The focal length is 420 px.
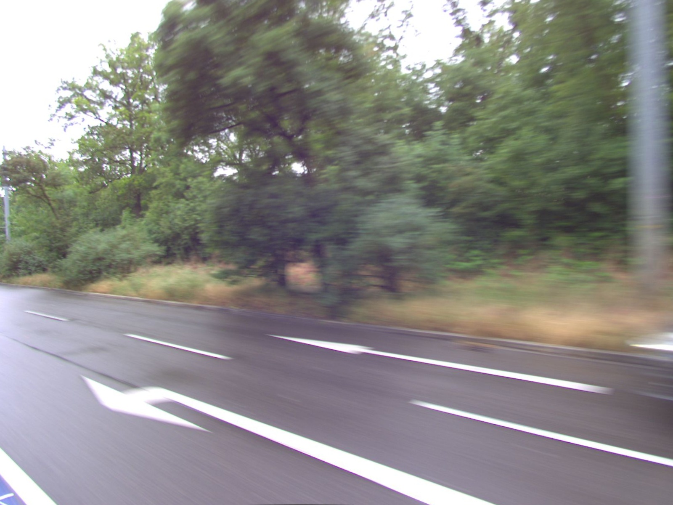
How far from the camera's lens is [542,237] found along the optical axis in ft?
45.9

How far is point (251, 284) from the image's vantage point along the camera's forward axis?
41.9 feet

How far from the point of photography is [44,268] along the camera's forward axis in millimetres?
22491

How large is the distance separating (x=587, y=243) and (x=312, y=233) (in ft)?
28.7

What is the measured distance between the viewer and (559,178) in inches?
507

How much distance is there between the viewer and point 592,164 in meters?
13.1

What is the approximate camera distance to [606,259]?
41.1 ft

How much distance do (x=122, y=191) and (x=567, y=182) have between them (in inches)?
1281

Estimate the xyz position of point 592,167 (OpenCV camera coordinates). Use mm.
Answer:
(7107, -2319, 12333)

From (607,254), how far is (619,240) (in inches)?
18.0

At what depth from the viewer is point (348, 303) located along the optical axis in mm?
9490

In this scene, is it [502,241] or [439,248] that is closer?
[439,248]

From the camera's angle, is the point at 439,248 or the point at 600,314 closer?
the point at 600,314

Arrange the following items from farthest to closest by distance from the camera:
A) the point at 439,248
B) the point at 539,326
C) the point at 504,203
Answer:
the point at 504,203, the point at 439,248, the point at 539,326

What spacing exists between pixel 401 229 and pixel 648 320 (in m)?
4.02

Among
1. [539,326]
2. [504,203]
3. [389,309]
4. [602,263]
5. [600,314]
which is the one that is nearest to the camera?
[539,326]

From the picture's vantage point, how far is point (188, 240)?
2291cm

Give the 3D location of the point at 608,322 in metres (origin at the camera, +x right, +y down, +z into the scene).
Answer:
(3.79, 0.95, 6.20)

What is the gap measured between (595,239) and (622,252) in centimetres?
75

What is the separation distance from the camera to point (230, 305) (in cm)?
1103

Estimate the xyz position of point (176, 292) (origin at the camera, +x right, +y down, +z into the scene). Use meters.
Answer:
(-4.94, 1.18, 12.57)

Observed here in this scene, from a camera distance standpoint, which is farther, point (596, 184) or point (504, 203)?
point (504, 203)

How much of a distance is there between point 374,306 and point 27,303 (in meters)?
12.5
